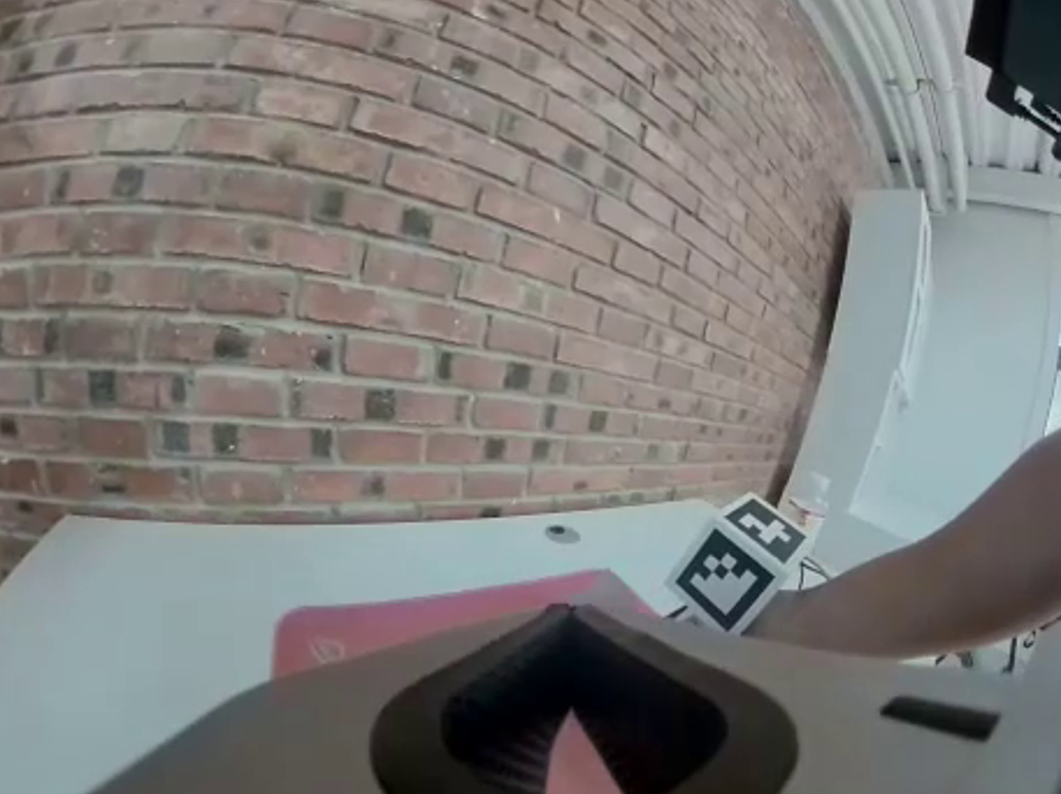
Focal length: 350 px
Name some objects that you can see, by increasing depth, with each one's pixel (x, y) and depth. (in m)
black and white marker cube: [744, 558], 0.208 m
pink mat: [307, 637], 0.242 m

